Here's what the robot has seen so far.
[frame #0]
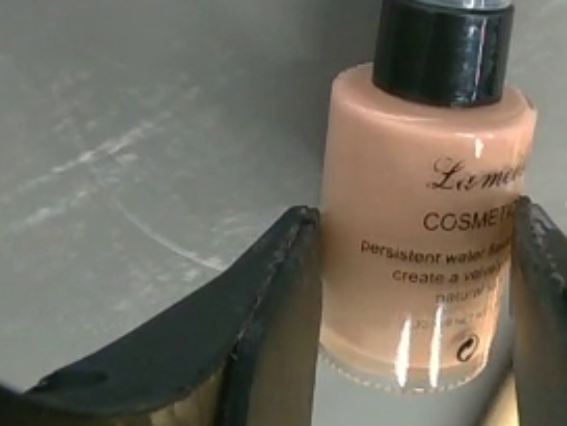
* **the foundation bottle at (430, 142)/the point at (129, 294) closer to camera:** The foundation bottle at (430, 142)
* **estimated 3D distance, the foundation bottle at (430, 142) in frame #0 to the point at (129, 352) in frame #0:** 5.8 cm
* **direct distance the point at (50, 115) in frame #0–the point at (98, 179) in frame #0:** 1.6 cm
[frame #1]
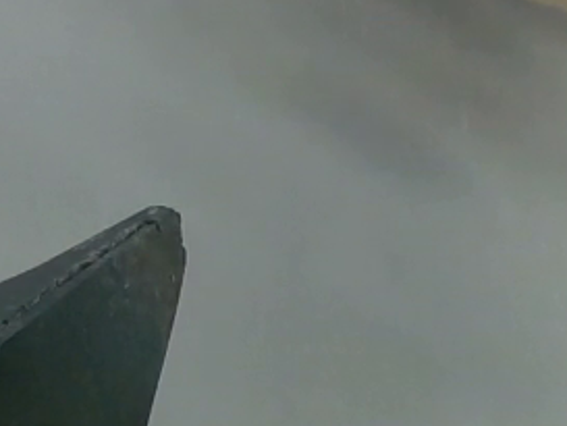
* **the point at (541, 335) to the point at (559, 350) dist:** 0.7 cm
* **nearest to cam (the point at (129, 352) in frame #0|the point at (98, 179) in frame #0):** The point at (129, 352) in frame #0
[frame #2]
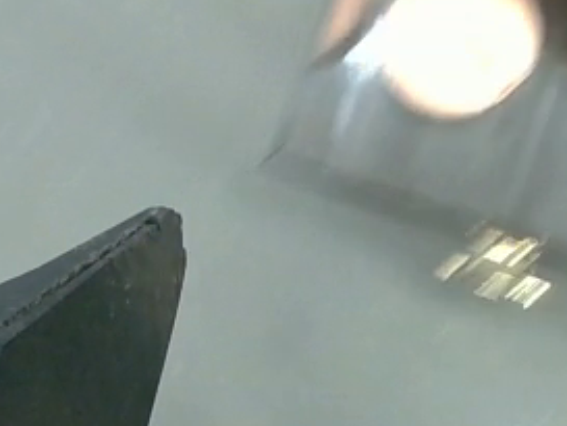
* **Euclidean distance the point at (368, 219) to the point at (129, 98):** 11.7 cm
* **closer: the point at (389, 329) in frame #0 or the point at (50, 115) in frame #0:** The point at (389, 329) in frame #0
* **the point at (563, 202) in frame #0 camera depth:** 17.1 cm
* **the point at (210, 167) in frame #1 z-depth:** 28.1 cm
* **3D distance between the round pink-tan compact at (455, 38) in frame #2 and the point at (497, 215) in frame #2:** 7.0 cm
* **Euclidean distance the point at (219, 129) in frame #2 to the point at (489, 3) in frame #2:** 12.3 cm
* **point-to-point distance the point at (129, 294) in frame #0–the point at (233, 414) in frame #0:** 10.8 cm
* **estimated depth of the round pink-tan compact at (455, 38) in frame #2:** 29.8 cm
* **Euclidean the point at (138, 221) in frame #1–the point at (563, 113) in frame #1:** 17.8 cm
